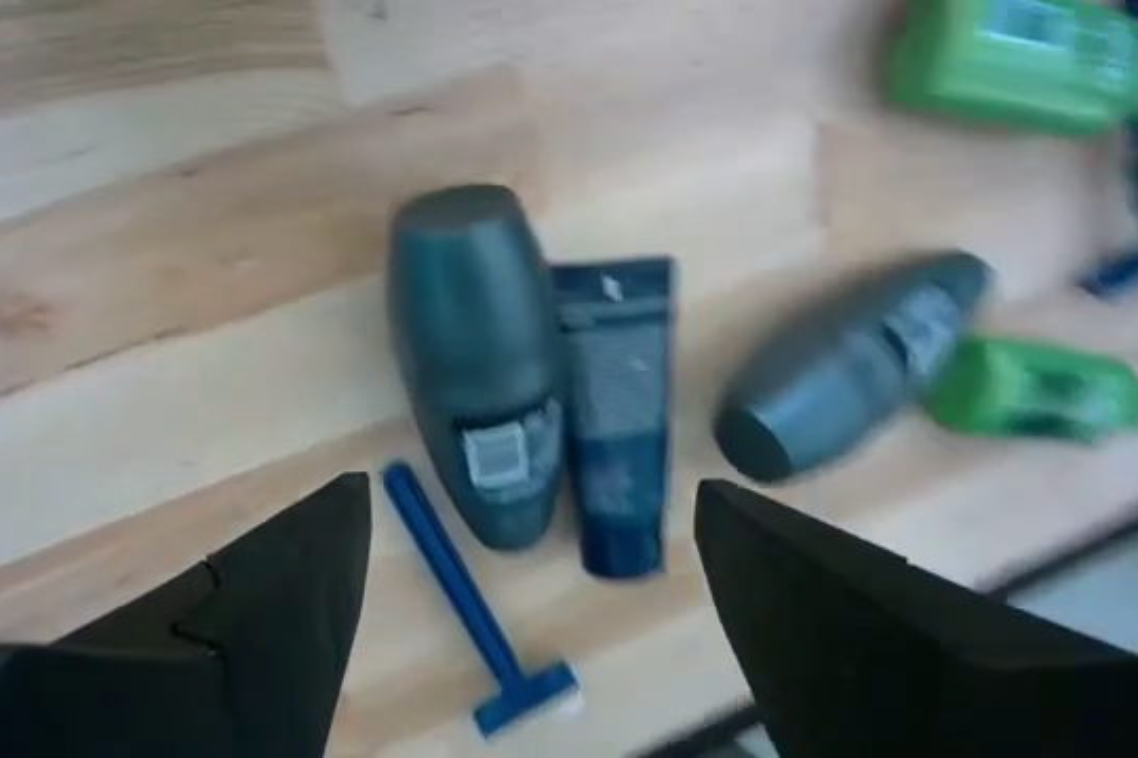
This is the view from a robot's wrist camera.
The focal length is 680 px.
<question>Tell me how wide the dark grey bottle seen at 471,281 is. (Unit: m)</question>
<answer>Something like 0.043 m.</answer>
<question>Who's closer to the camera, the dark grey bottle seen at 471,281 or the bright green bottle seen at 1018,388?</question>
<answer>The dark grey bottle is closer.</answer>
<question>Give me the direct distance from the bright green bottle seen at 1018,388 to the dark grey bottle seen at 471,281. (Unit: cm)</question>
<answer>Looks like 21.8 cm.</answer>
